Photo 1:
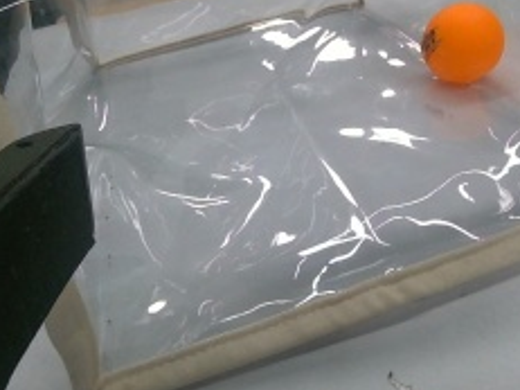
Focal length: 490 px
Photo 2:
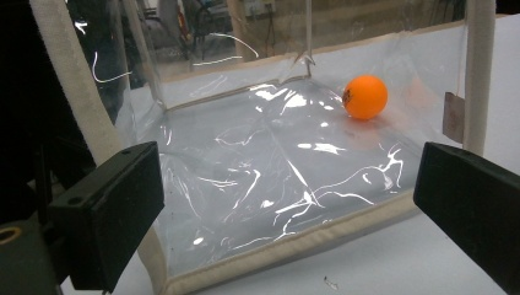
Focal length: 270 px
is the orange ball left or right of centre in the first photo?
right
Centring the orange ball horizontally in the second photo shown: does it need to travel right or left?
left
